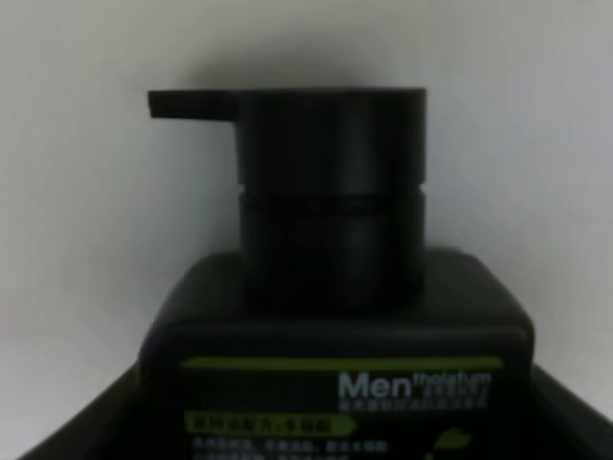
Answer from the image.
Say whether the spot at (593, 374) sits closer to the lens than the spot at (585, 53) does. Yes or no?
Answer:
No.
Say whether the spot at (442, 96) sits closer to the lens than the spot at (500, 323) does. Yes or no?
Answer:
No.
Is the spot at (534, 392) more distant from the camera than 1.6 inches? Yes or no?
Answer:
Yes.
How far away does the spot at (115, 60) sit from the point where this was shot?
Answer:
About 4.3 inches.
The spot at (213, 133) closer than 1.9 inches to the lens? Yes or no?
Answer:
No.
